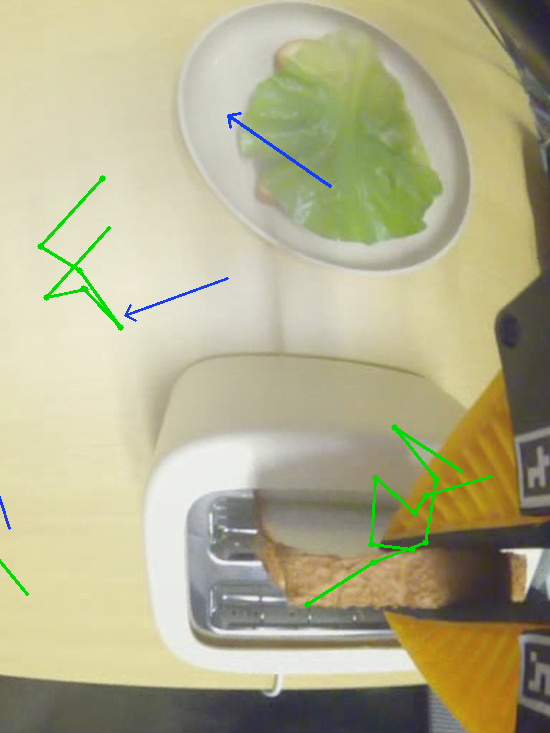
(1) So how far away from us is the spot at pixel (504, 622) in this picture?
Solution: 7.8 cm
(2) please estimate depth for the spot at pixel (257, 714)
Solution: 51.6 cm
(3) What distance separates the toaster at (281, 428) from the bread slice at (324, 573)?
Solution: 5.7 cm
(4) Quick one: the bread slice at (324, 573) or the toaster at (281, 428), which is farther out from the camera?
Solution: The toaster
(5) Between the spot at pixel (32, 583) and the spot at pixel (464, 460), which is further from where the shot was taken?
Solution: The spot at pixel (32, 583)
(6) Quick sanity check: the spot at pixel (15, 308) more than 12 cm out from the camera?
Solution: Yes
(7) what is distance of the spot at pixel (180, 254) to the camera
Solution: 31.0 cm
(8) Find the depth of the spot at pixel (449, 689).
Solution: 9.1 cm
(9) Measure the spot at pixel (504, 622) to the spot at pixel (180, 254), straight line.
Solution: 29.2 cm
